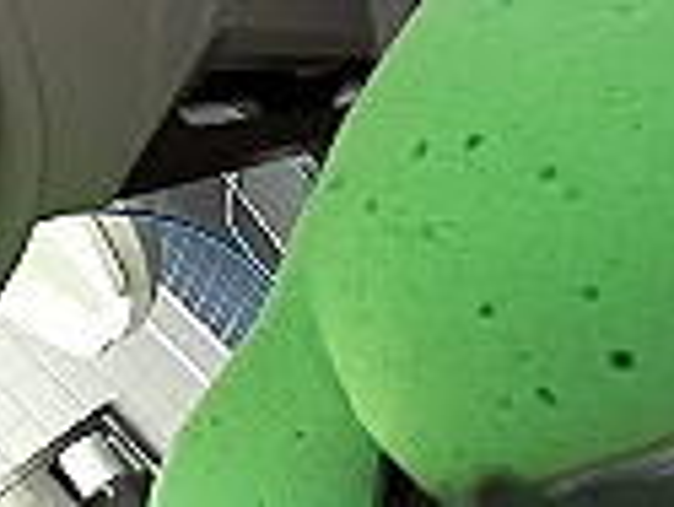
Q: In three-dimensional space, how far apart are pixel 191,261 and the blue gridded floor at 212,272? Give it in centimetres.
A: 6.7cm.
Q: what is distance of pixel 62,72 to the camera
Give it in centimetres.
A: 12.6cm.
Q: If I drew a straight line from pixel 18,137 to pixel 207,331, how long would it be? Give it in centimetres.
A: 107.3cm.
